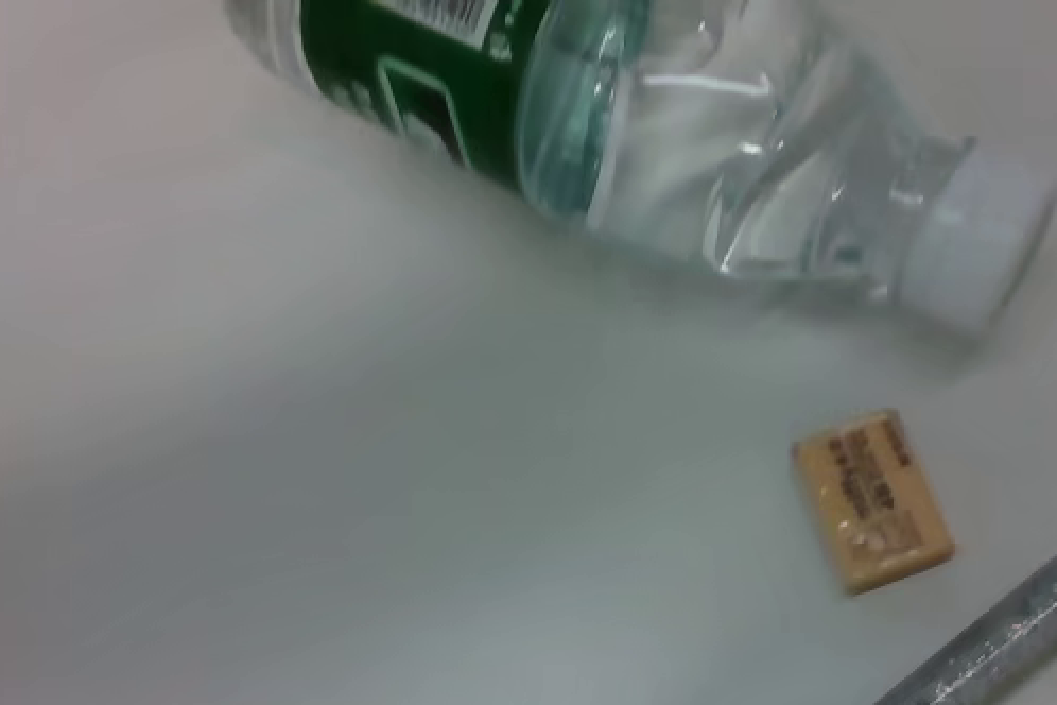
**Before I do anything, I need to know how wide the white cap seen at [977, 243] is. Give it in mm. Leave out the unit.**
20

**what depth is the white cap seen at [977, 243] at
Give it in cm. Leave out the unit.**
24.2

